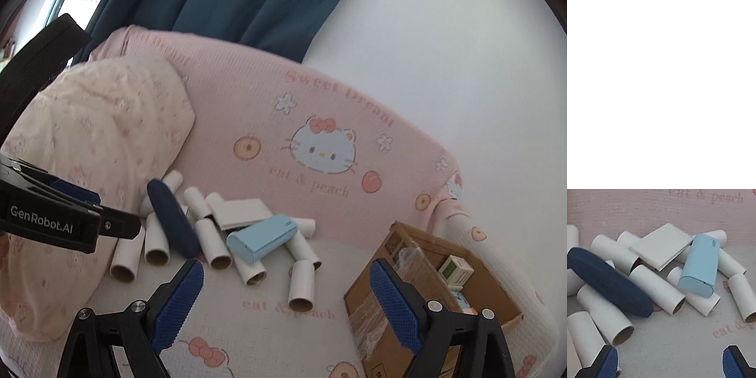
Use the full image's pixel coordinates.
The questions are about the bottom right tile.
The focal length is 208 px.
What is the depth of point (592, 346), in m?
0.242
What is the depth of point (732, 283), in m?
0.427
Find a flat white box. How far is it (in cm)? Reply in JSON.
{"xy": [664, 245], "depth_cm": 40.3}
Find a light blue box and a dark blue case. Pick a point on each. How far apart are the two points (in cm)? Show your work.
Light blue box: at (699, 264), depth ≈ 36.3 cm
Dark blue case: at (610, 282), depth ≈ 28.0 cm
Offset across the image ≈ 14.0 cm
Depth offset = 36.3 - 28.0 = 8.3 cm
Distance = sqrt(offset across the image^2 + depth offset^2) = sqrt(14.0^2 + 8.3^2) = 16.3 cm
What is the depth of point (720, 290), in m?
0.434
